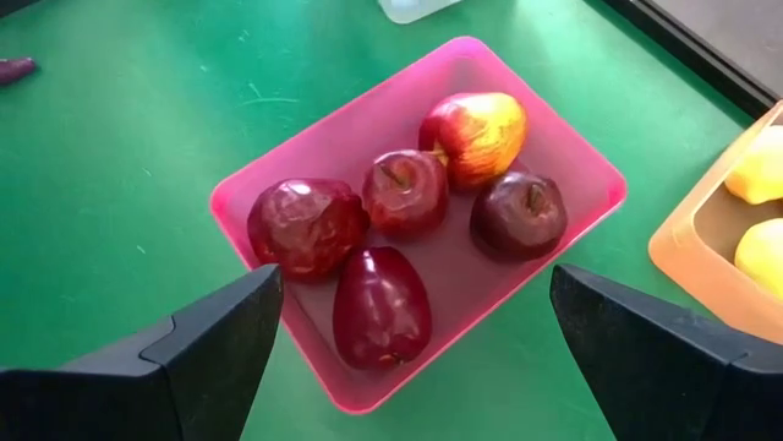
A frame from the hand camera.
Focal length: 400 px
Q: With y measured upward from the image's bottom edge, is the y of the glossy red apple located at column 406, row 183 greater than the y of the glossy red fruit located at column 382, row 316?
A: yes
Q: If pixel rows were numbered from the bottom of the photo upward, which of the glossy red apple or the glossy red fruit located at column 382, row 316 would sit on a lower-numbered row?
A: the glossy red fruit
